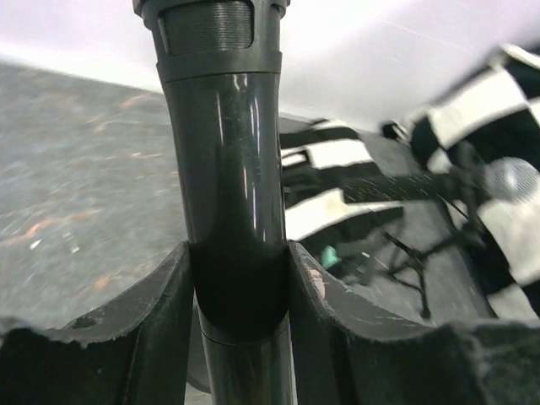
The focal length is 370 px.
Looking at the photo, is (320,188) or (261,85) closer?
(261,85)

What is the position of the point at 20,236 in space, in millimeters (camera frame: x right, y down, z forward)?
(-314, 43, 436)

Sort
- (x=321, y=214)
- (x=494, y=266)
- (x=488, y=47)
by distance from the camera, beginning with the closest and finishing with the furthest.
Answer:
(x=321, y=214) → (x=494, y=266) → (x=488, y=47)

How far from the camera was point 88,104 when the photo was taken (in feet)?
1.895

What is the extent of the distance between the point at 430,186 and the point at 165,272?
442mm

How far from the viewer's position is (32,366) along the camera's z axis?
0.036 meters

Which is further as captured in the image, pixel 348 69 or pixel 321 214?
pixel 348 69

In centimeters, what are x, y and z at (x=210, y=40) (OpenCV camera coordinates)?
(-1.7, -4.5, 10.0)

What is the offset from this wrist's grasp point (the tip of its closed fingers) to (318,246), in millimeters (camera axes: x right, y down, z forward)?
(90, 53, 452)

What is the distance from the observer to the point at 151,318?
7.5 cm

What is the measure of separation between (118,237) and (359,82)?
569 millimetres

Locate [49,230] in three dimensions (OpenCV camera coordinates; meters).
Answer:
(-0.288, 0.037, 0.455)

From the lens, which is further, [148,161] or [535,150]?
[535,150]

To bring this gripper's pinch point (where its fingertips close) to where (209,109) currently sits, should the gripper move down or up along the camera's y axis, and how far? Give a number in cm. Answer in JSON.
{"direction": "up", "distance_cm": 4.7}

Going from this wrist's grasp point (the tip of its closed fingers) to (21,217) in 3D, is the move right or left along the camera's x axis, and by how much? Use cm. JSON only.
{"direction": "left", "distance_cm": 30.9}

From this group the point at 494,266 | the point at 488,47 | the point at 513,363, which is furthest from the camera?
the point at 488,47

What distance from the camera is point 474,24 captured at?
697mm

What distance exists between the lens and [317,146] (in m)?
0.706

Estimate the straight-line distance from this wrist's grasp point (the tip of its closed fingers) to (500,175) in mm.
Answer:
397

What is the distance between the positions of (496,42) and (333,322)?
86.6cm

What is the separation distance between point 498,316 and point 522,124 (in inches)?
14.08

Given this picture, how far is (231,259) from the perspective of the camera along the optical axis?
121 mm

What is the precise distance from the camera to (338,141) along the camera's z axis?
0.740 metres

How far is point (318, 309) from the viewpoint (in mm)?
83

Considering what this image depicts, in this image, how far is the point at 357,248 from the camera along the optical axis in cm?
66.1

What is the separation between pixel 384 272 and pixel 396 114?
0.410 m

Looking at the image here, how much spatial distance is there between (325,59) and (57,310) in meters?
0.615
